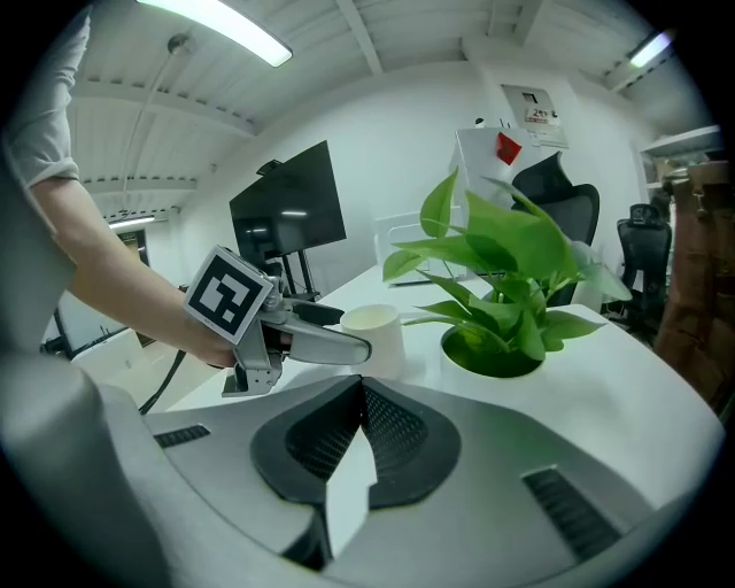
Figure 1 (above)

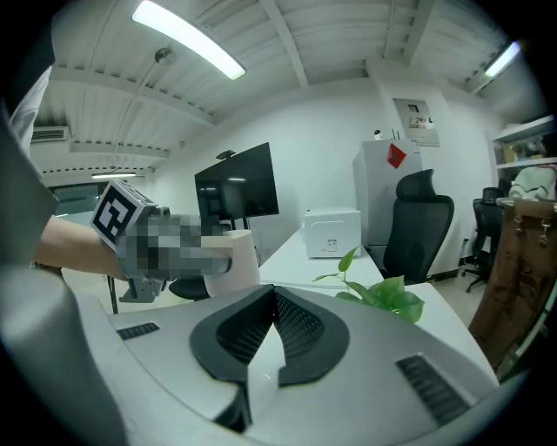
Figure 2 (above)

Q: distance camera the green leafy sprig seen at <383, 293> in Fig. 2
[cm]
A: ~17.1 cm
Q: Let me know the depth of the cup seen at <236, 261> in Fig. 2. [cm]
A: ~14.4 cm
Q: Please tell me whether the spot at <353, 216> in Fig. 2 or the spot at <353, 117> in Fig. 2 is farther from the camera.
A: the spot at <353, 117> in Fig. 2
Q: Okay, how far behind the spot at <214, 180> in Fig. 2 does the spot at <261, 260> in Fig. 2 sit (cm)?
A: ~45.8 cm
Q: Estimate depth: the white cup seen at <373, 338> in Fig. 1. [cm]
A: ~20.0 cm
